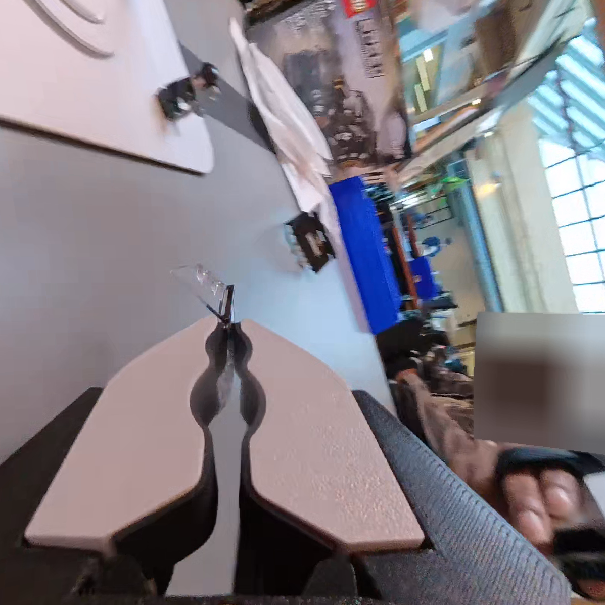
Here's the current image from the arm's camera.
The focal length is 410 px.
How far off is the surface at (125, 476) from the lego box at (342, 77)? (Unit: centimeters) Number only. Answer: 57.5
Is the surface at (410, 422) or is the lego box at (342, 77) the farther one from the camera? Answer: surface at (410, 422)
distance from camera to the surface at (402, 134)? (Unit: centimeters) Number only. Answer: 63.2
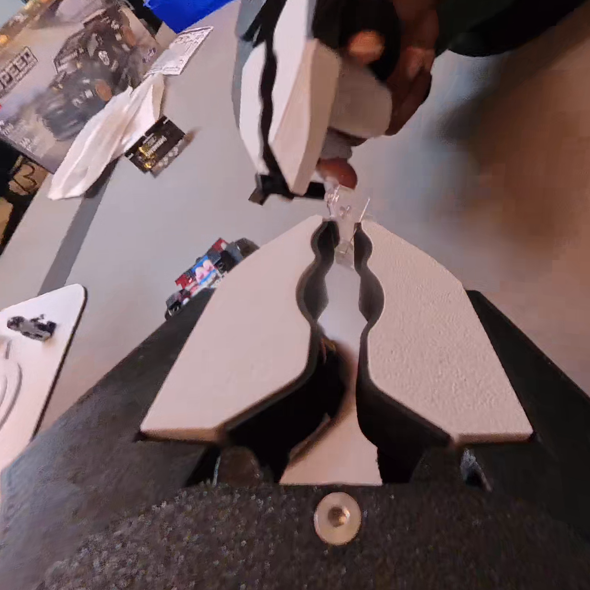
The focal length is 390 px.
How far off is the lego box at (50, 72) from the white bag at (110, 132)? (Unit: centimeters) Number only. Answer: 13.2
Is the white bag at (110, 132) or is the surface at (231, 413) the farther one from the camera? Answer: white bag at (110, 132)
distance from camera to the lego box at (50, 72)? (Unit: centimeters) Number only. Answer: 55.0
